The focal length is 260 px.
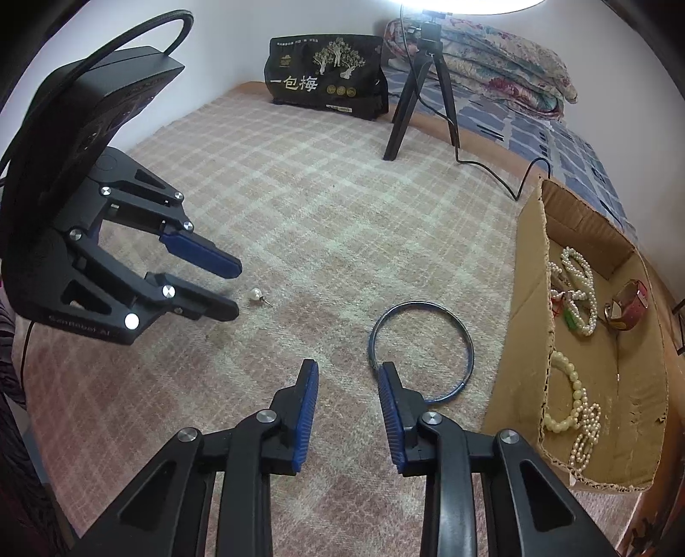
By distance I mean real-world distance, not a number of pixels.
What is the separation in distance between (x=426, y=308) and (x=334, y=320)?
6.4cm

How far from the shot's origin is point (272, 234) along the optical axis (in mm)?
211

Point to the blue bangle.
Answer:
[422, 351]

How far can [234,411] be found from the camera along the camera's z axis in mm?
139

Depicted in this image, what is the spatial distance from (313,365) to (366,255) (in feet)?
0.369

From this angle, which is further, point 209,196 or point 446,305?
point 209,196

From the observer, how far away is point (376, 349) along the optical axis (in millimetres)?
162

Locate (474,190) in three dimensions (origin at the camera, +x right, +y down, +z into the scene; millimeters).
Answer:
(150, -125, 261)

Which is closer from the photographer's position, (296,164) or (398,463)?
(398,463)

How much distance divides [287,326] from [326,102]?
39.2cm

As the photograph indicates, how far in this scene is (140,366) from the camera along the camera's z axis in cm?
14.7

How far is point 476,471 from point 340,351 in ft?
0.361

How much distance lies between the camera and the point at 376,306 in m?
0.178

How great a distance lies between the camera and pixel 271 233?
21.1cm

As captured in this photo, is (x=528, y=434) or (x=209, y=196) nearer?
(x=528, y=434)

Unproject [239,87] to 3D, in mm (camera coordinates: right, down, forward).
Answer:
(-265, -529, 465)

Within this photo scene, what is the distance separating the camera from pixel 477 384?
150 millimetres

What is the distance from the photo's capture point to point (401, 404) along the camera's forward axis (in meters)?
0.086
